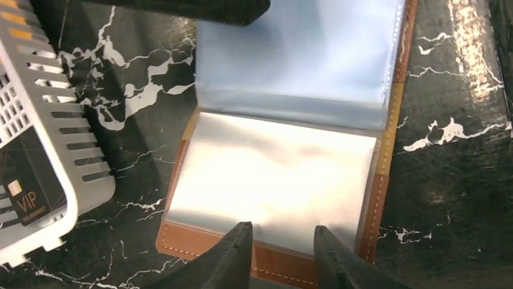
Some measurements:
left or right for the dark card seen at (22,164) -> left
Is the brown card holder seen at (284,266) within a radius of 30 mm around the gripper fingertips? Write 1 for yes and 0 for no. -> 1
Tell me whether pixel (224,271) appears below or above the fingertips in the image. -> below
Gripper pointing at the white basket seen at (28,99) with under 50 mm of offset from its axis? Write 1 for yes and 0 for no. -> 0
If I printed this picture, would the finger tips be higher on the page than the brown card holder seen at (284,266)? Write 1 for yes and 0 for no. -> 1
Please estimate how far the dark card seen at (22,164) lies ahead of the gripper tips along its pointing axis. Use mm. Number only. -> 74
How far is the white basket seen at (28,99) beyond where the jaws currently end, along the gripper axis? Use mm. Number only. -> 61
